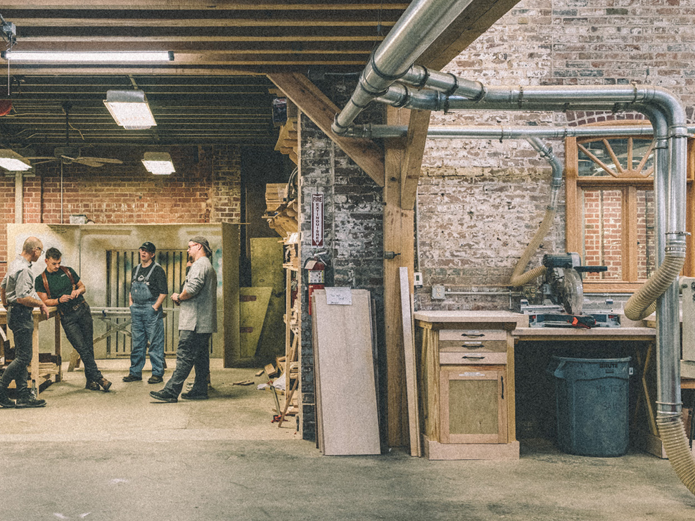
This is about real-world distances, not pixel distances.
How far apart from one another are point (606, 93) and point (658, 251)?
1038 mm

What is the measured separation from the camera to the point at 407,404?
5.35m

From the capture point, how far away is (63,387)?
7259 mm

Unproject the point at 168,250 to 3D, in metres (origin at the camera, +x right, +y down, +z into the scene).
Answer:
(-2.67, -0.15, 9.80)

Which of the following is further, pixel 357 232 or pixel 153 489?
pixel 357 232

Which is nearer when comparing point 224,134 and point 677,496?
point 677,496

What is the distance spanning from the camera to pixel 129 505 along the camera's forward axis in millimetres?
3747

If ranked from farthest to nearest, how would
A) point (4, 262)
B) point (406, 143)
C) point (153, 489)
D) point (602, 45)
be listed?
point (4, 262) → point (602, 45) → point (406, 143) → point (153, 489)

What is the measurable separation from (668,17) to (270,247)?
570 cm

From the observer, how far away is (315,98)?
522cm

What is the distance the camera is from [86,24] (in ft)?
13.3

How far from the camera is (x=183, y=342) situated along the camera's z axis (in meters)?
6.84

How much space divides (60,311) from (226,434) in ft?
9.21

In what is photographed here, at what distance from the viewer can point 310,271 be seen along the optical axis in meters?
5.40

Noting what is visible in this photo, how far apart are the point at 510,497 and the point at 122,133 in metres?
7.53

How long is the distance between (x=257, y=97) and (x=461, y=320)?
4.03 metres

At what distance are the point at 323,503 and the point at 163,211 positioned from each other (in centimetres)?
708

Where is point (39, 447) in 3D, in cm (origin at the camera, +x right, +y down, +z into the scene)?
(-232, 143, 481)

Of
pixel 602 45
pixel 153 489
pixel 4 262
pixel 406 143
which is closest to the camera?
pixel 153 489

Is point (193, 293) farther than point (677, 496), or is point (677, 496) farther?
point (193, 293)

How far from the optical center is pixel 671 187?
169 inches

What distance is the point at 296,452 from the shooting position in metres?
5.06

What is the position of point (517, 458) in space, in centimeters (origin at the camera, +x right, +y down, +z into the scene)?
(118, 142, 517)
